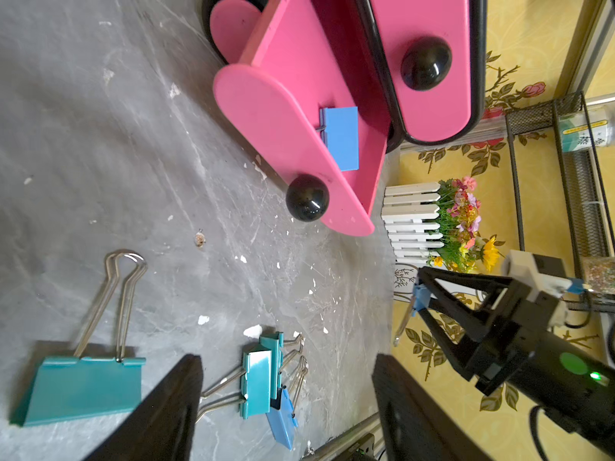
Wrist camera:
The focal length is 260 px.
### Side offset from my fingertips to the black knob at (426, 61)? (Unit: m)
right 0.094 meters

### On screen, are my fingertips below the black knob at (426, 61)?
yes

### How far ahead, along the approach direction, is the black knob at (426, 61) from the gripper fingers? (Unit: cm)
13.2 centimeters

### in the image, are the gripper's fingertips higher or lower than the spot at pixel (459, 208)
lower

